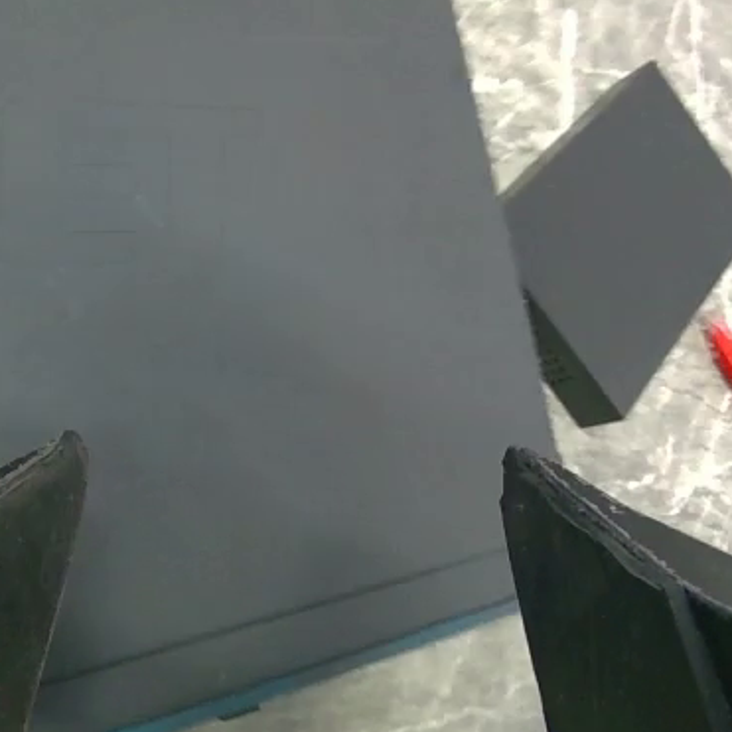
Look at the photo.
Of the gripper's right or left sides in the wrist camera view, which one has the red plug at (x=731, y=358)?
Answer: right
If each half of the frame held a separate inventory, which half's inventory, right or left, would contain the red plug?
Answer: right
